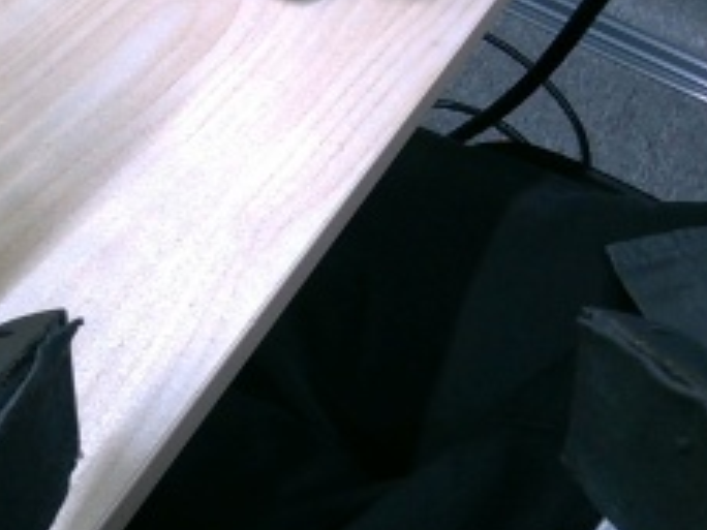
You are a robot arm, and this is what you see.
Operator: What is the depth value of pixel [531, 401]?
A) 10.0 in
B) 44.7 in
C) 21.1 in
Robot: A
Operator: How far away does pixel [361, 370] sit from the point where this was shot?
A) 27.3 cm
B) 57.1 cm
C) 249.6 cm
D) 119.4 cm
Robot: A
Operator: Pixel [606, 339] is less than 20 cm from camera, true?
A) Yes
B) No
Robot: A
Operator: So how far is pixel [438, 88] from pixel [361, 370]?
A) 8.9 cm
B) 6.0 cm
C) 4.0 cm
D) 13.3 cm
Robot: D
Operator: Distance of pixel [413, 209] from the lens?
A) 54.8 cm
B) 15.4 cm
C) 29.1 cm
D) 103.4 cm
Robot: C
